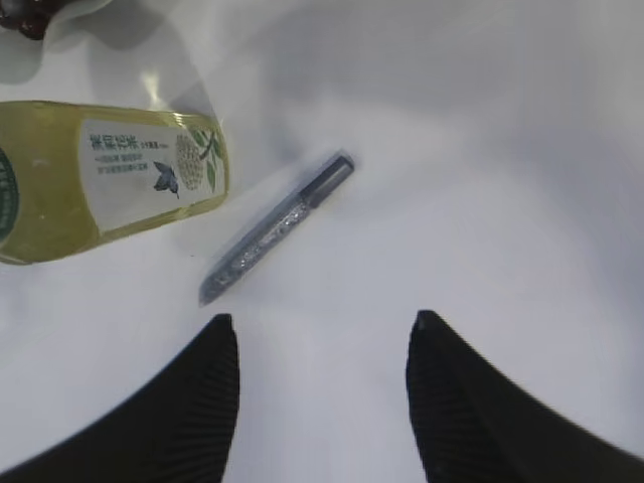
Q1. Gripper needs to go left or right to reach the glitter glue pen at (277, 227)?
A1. left

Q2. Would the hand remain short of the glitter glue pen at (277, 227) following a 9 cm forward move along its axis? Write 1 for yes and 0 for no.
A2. 1

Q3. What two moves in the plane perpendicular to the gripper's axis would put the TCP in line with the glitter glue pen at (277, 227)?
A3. left: 2.2 cm; down: 4.9 cm

